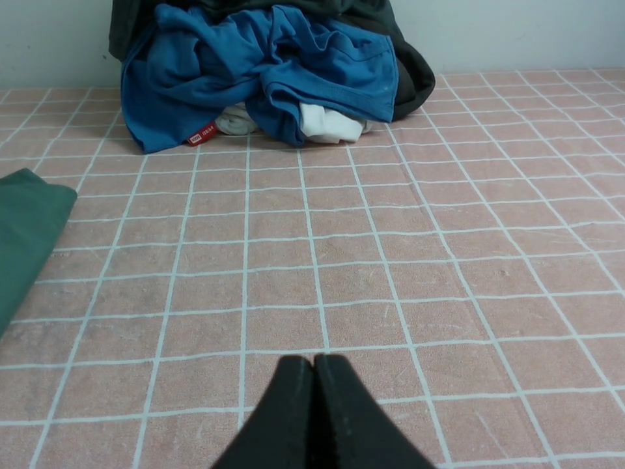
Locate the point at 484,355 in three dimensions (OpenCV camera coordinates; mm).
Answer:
(98, 70, 341)

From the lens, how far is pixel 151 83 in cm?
55.5

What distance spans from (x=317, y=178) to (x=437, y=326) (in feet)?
0.684

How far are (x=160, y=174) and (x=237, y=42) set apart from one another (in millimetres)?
142

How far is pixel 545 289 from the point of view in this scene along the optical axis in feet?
1.299

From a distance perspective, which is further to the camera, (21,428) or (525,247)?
(525,247)

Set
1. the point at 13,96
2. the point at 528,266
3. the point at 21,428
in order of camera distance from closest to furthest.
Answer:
the point at 21,428
the point at 528,266
the point at 13,96

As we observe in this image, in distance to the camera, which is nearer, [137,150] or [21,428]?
[21,428]

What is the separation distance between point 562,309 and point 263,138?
1.097 ft

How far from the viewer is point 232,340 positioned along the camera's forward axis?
0.347 metres

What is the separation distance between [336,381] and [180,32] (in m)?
0.509

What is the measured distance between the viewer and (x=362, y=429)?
8.5 centimetres

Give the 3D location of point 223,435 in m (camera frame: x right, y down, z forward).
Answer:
(-0.044, 0.099, 0.290)

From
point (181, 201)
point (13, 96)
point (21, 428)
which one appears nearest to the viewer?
point (21, 428)

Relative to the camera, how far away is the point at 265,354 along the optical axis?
338 mm

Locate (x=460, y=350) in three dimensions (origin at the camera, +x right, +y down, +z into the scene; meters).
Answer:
(0.086, 0.067, 0.345)

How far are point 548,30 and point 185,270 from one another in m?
0.596

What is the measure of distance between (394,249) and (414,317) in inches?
3.00

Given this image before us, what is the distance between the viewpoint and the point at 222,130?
595 mm

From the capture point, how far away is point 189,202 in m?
0.484

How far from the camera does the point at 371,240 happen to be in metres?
0.442

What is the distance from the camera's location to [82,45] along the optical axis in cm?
70.4
